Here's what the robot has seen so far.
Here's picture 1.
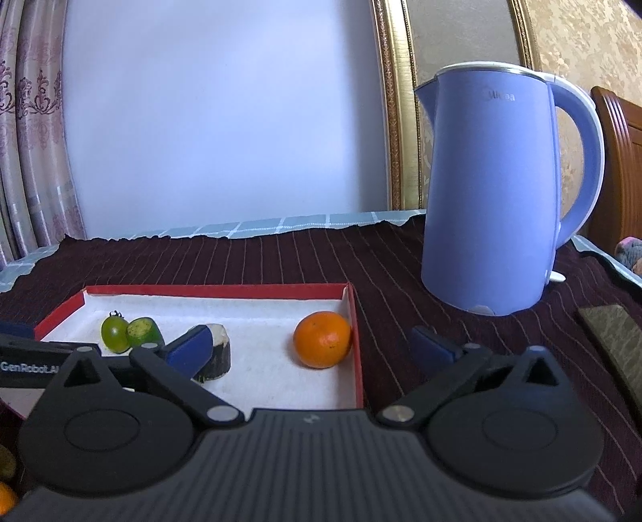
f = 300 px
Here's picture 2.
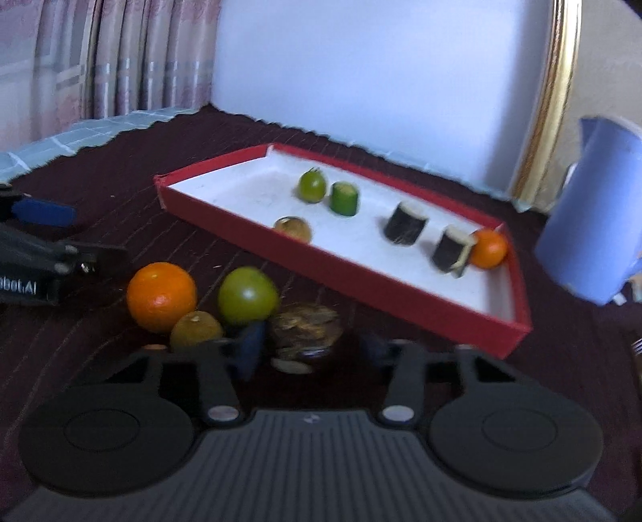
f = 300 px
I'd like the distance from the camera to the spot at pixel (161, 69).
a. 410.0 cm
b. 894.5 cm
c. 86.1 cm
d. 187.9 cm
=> c. 86.1 cm
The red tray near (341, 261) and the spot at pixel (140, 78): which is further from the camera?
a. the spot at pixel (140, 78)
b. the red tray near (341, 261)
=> a. the spot at pixel (140, 78)
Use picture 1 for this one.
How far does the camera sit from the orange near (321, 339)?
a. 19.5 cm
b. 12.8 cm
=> a. 19.5 cm
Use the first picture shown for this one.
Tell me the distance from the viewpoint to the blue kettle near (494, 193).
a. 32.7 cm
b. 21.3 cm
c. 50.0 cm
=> b. 21.3 cm
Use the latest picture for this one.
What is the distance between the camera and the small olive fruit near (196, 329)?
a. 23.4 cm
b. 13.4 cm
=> b. 13.4 cm
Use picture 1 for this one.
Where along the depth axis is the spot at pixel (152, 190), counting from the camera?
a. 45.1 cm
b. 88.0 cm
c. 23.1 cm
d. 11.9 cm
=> b. 88.0 cm
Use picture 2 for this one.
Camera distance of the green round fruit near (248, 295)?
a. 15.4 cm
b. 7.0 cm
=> a. 15.4 cm
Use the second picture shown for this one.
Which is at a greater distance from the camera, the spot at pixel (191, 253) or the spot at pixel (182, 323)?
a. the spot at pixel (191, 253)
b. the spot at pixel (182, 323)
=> a. the spot at pixel (191, 253)
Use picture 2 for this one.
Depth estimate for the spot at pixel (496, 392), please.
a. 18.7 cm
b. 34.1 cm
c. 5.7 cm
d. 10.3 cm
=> c. 5.7 cm
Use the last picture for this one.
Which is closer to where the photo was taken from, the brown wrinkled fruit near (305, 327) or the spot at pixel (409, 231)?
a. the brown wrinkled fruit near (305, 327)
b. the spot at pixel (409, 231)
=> a. the brown wrinkled fruit near (305, 327)
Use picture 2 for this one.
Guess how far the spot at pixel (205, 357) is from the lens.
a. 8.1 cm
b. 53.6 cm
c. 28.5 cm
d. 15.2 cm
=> a. 8.1 cm
